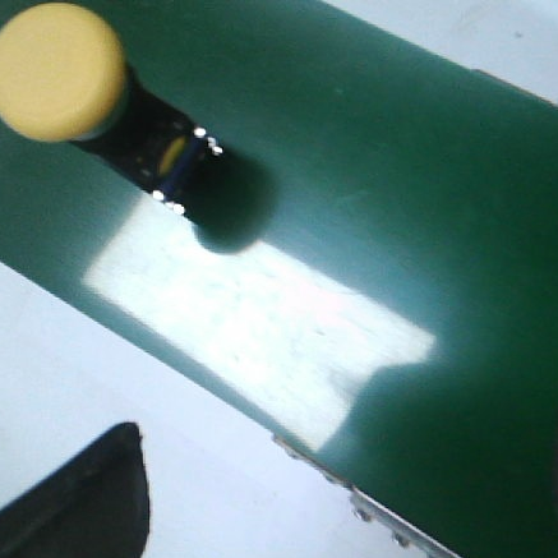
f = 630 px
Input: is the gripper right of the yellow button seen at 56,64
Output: yes
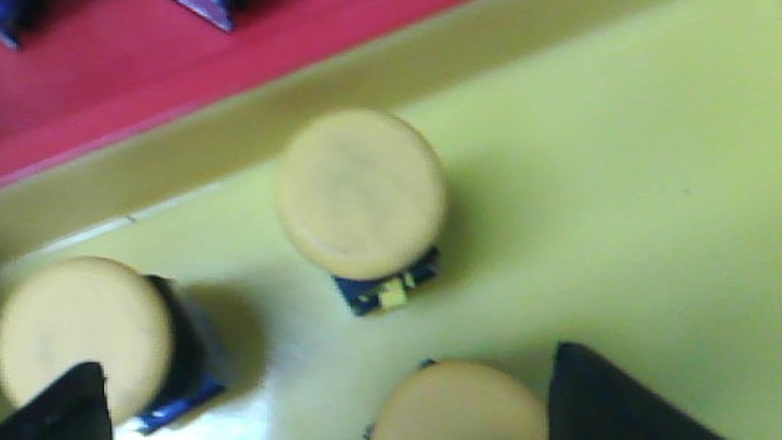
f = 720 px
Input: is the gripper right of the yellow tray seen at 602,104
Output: no
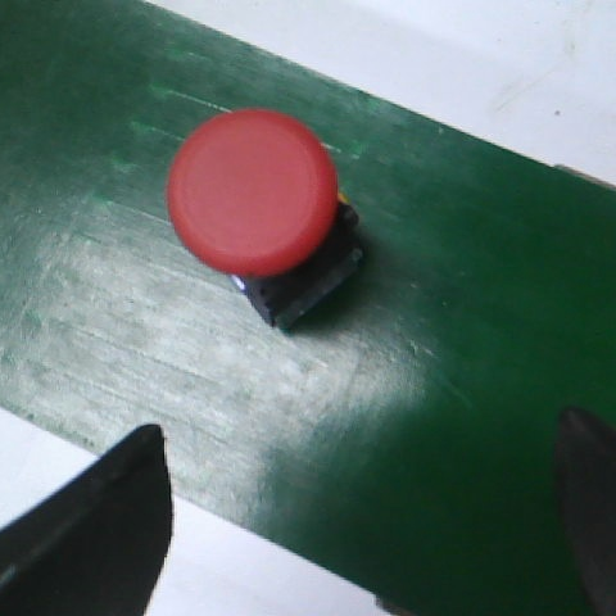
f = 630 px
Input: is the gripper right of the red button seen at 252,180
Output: yes
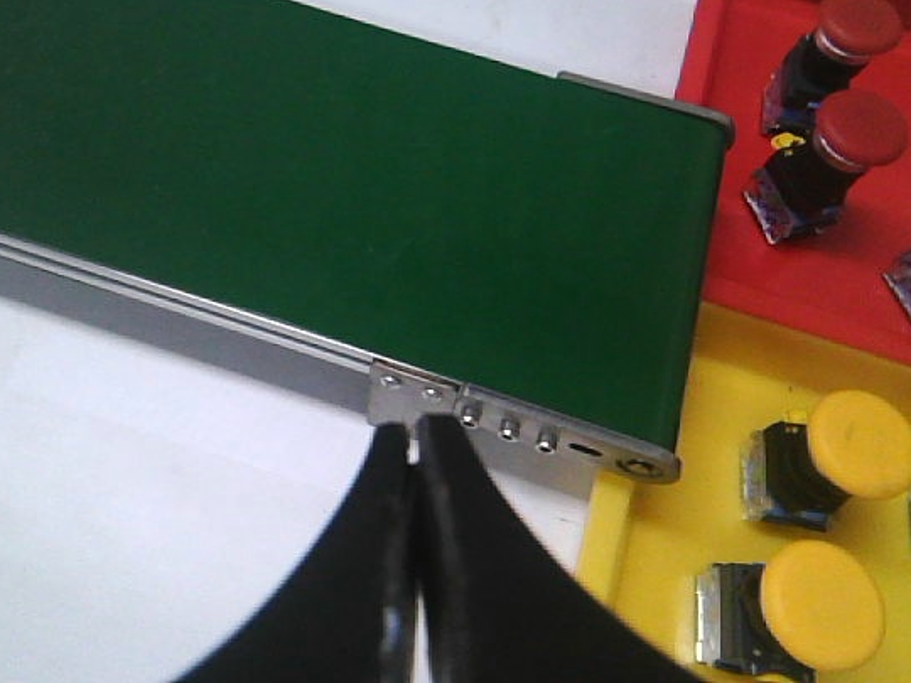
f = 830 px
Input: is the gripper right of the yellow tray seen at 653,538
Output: no
